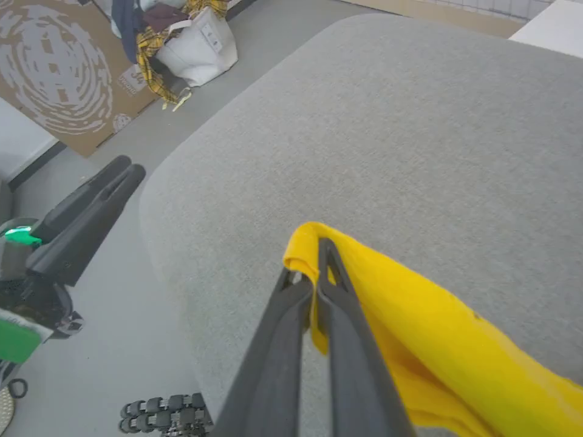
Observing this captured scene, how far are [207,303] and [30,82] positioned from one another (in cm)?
148.6

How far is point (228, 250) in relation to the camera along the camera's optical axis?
1.113 feet

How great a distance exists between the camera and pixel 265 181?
364 mm

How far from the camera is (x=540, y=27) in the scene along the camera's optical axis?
61.5 cm

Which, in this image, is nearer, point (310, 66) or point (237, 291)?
point (237, 291)

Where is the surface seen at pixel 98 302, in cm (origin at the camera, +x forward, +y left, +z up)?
(92.1, 58.8, -25.7)

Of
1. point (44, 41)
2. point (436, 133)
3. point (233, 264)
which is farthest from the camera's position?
point (44, 41)

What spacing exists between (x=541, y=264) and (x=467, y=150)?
0.118 m

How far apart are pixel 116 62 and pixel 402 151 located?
154.5cm

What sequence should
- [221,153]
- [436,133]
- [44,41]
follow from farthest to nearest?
1. [44,41]
2. [221,153]
3. [436,133]

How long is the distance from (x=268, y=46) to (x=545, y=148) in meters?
1.387

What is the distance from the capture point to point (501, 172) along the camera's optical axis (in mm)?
245

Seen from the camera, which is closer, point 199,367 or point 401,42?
point 199,367

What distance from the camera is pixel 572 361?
0.551 ft

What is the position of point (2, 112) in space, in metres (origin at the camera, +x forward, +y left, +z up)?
(1.301, 1.272, 0.466)

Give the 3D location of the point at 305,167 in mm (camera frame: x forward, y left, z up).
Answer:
(345, -17, 58)

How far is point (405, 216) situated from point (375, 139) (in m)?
0.103

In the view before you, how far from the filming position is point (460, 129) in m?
0.284

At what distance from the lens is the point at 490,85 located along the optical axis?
30.2cm

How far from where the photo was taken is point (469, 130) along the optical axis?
279mm

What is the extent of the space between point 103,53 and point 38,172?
76.7 centimetres

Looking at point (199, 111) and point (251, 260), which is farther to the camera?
point (199, 111)

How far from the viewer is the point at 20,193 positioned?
1.438 m
